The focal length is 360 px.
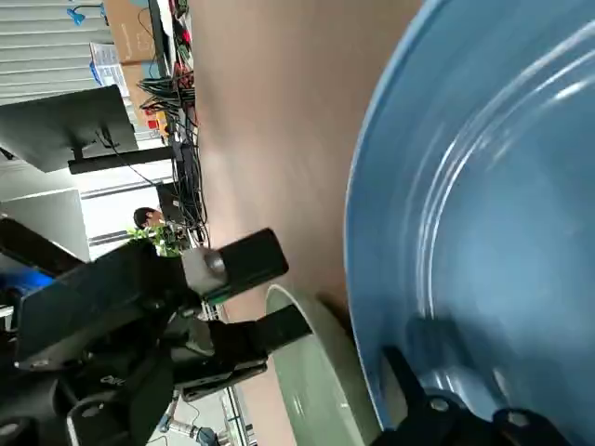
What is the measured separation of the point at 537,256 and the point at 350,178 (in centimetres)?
6.0

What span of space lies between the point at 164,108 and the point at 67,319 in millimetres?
681

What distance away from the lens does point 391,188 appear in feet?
0.412

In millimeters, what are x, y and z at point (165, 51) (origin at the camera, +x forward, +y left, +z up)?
(994, 369, 482)

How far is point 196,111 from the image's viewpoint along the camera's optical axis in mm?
681

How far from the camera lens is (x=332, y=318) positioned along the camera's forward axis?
0.632 ft

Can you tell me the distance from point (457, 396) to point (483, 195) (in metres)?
0.075

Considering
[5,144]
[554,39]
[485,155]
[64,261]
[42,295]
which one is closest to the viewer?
[554,39]

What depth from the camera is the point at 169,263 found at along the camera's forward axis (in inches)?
7.14

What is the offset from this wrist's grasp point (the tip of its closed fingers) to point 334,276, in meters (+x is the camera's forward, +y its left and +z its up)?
(0.071, -0.031, 0.022)

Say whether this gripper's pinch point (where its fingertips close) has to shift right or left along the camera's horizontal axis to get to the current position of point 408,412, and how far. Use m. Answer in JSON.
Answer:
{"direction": "right", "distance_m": 0.039}

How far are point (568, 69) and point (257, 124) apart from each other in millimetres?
259

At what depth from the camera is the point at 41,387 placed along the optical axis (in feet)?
0.569

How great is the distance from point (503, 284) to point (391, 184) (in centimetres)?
4.7

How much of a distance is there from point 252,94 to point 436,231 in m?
0.228

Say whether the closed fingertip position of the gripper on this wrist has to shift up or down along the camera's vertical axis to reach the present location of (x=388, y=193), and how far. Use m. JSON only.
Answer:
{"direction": "up", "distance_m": 0.066}

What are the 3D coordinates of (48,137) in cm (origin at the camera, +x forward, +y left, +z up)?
(92.8, 65.0, 22.8)

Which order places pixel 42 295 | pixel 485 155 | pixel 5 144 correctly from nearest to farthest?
1. pixel 485 155
2. pixel 42 295
3. pixel 5 144

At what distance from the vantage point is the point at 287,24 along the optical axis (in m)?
0.204

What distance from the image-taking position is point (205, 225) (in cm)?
106.4

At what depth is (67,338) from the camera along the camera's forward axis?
163 millimetres

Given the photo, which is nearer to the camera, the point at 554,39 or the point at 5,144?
the point at 554,39

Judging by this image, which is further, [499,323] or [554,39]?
[499,323]

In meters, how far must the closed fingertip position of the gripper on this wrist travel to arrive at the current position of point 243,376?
0.116

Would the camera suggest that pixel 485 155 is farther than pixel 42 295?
No

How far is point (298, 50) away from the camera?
7.78 inches

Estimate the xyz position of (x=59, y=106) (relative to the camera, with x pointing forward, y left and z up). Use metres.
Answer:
(0.824, 0.554, 0.273)
